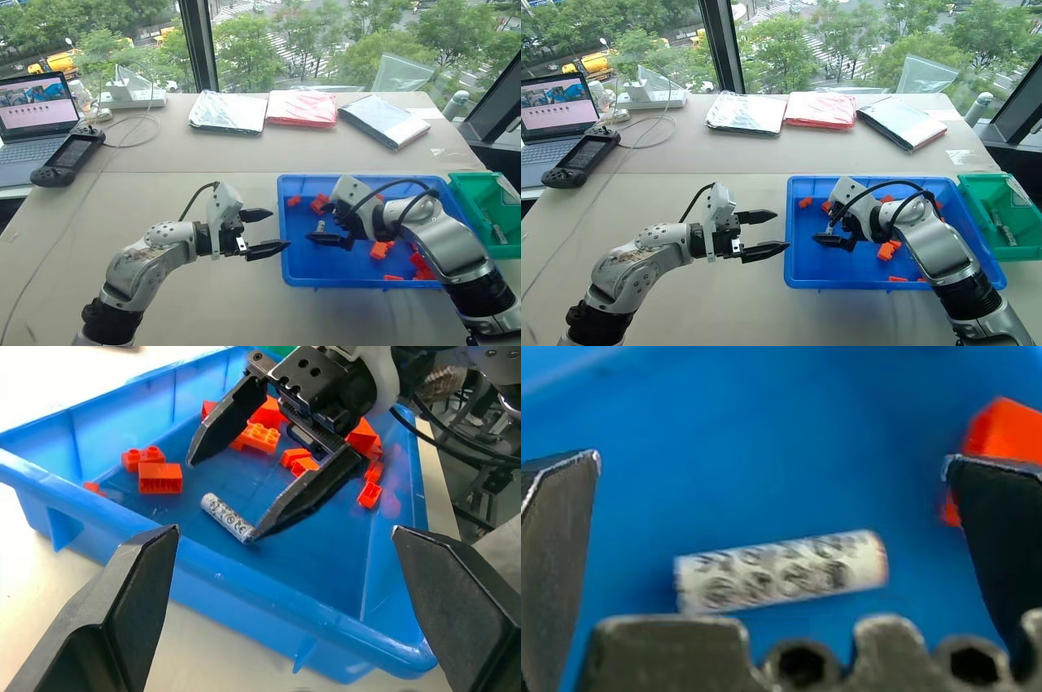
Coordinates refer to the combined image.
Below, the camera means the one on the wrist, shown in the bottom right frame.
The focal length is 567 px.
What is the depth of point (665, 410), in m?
0.151
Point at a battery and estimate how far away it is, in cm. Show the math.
Location: (780, 570)
Edge pixels: (675, 588), (887, 557)
Apparent size = sqrt((887 - 675)^2 + (588 - 557)^2) = 214 px
True size: about 4.9 cm
Distance from the camera = focal length * true size / apparent size = 567 * 4.9 / 214 = 13.0 cm
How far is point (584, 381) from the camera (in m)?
0.153
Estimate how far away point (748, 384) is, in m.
0.155
